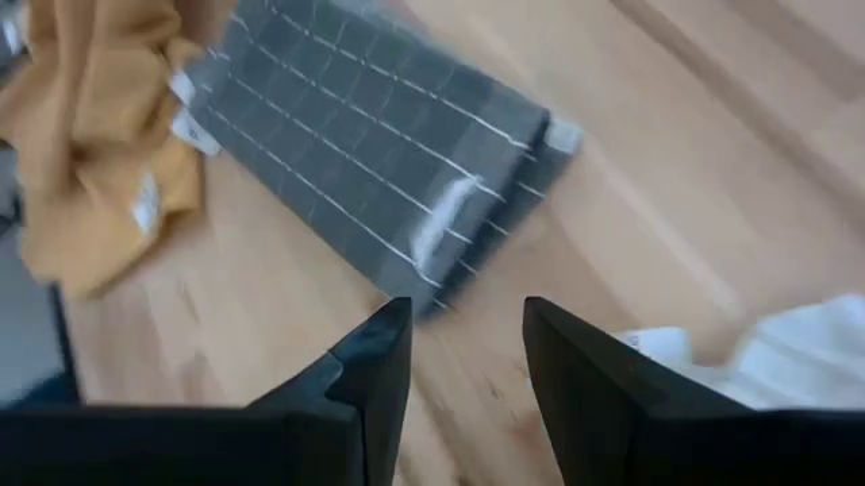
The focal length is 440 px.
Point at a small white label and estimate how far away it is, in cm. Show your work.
Location: (187, 128)
Edges: (176, 117), (211, 154)
Apparent size = √((211 - 176)² + (154 - 117)²) = 51 px
Actual size ≈ 4.4 cm
Depth = focal length · actual size / apparent size = 440 · 4.4 / 51 = 38.0 cm
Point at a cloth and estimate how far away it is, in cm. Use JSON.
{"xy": [110, 173], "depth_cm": 40.1}
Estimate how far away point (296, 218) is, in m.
0.333
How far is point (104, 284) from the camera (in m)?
0.396
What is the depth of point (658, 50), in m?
0.259
